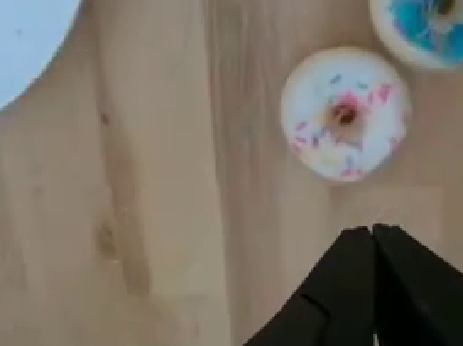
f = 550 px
### How far does the camera sit from the small white-pink sprinkled donut at (347, 110)? In cm, please.
20.3

### Would the small white-pink sprinkled donut at (347, 110) go between two walls 3 centimetres apart?
no

